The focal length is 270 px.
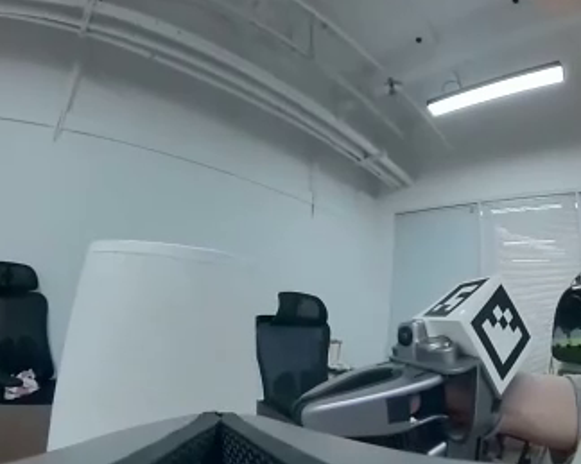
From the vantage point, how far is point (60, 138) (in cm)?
144.2

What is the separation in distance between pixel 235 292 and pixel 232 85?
2313 mm

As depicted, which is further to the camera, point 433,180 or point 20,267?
point 433,180

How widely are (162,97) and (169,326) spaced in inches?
97.83

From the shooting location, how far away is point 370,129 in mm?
3687

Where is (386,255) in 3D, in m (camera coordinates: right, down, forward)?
(1.294, 0.289, 3.719)

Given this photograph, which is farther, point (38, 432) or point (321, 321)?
point (321, 321)

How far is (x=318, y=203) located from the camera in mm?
3116

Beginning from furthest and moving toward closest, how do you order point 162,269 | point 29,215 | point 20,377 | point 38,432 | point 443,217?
point 443,217
point 29,215
point 20,377
point 38,432
point 162,269

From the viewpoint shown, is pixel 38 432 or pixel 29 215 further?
pixel 29 215

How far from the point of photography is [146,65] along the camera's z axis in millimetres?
2001

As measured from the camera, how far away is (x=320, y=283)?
9.509ft

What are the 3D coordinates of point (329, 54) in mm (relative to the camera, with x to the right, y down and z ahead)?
(480, -1886, 2795)

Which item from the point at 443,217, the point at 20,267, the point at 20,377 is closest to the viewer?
the point at 20,377

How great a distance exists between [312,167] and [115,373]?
10.520ft

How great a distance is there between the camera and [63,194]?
1413 mm

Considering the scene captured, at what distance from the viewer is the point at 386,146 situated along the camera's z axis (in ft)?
12.657

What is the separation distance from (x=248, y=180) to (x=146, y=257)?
2.446 meters

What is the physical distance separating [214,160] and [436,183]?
277.2 cm

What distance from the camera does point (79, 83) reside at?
5.206 ft

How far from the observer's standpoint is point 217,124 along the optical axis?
2382 mm

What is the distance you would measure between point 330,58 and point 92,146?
253.3 centimetres

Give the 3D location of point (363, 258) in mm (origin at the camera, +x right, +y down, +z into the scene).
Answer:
(933, 328, 3546)
